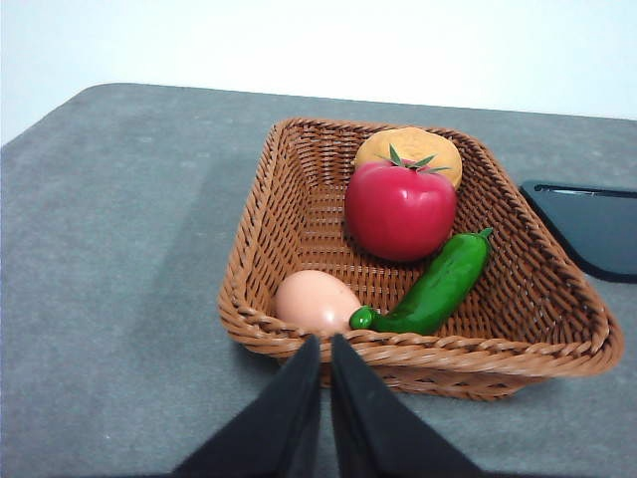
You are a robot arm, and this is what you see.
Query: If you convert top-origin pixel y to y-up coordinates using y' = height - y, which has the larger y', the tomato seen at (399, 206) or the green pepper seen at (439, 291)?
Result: the tomato
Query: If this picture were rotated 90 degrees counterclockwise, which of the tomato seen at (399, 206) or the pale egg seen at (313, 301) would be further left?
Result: the tomato
